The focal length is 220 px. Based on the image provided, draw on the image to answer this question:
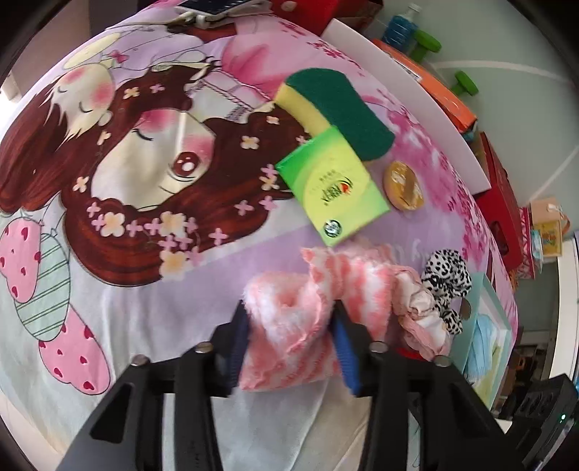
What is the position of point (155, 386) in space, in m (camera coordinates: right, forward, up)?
(-0.049, 0.059, -0.050)

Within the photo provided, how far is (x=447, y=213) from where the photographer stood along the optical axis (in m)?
0.237

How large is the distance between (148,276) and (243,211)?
7.0cm

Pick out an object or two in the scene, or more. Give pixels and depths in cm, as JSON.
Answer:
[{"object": "cartoon-printed bed sheet", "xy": [127, 290], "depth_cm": 10.0}, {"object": "pink-and-white fuzzy sock", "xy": [290, 326], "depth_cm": 9.4}]

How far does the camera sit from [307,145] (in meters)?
0.125

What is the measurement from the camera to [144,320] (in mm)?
102

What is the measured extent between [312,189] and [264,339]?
89 mm

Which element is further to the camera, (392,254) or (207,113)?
(392,254)

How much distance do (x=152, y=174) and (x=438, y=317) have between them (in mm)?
211

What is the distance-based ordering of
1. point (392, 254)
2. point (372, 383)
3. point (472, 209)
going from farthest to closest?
point (472, 209) > point (392, 254) > point (372, 383)

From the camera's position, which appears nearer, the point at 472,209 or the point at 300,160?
the point at 300,160

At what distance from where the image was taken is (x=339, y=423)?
13.5 cm

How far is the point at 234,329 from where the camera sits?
8.9 centimetres

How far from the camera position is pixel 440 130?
0.268 m

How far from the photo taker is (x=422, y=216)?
210 mm

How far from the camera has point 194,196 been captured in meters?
0.124

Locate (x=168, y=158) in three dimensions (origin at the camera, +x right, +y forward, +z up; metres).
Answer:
(-0.077, 0.120, 0.058)

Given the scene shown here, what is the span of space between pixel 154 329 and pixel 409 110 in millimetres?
420
